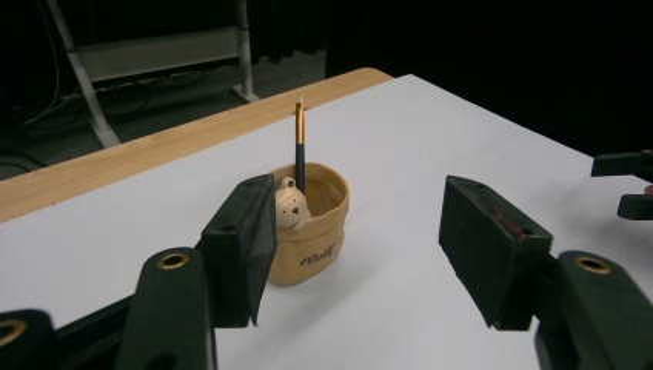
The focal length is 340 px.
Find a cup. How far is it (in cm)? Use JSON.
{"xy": [308, 245], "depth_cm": 26.1}
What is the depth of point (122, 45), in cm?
137.6
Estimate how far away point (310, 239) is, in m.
0.257
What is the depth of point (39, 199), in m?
0.361
